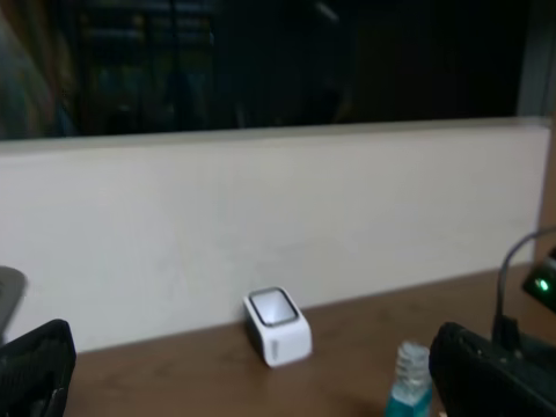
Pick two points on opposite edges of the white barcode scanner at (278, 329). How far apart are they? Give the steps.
Physical size ≈ 13.0 cm
Endpoints: (265, 290), (289, 361)
Size in pixels = √((289 - 265)² + (361 - 290)²) = 75 px
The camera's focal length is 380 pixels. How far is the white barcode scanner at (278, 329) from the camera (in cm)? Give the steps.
Distance = focal length × physical size / size in pixels = 380 × 13.0 / 75 = 65.9 cm
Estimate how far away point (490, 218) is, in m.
0.917
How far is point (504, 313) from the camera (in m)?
0.757
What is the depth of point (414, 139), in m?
0.796
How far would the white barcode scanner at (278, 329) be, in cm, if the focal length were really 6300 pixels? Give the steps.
Distance = focal length × physical size / size in pixels = 6300 × 13.0 / 75 = 1092.0 cm
